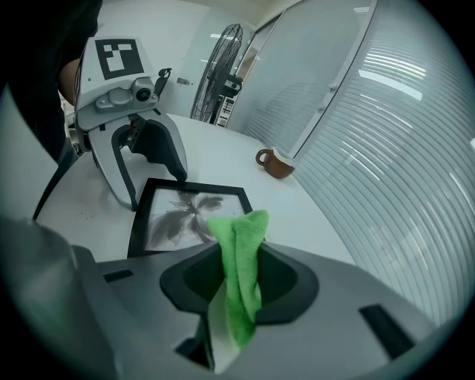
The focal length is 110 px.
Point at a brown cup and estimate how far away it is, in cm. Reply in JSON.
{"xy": [276, 162], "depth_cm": 30.1}
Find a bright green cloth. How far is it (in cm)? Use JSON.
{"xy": [241, 260], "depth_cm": 8.0}
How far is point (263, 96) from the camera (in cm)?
68.1
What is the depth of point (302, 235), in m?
0.20
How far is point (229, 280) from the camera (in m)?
0.08
